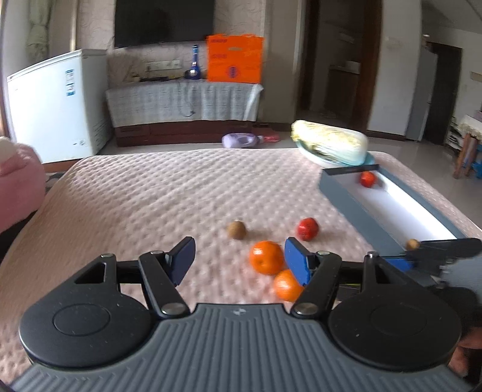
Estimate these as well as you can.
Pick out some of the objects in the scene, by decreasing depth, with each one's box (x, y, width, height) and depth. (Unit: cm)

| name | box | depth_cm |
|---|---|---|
| blue bottle | [188, 45, 13, 35] | 171.8 |
| black television | [114, 0, 101, 48] | 143.8 |
| blue plate | [296, 141, 79, 28] | 46.5 |
| red tomato | [360, 171, 17, 17] | 41.5 |
| gray storage box | [319, 165, 147, 91] | 35.2 |
| red tomato | [297, 217, 22, 24] | 28.7 |
| orange fruit | [249, 241, 35, 34] | 23.6 |
| orange fruit | [274, 269, 30, 33] | 20.8 |

